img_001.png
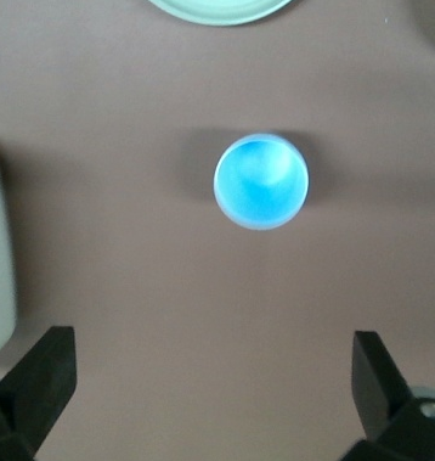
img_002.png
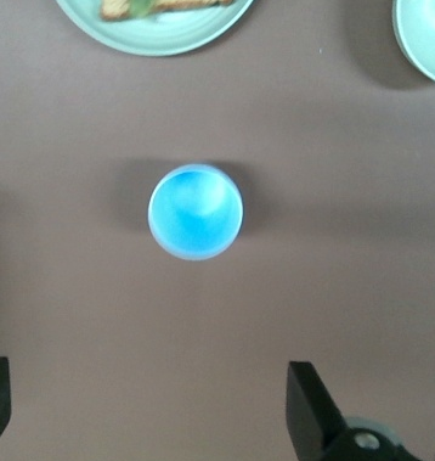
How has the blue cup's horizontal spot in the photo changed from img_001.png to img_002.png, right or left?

left

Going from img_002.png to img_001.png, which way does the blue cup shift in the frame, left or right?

right

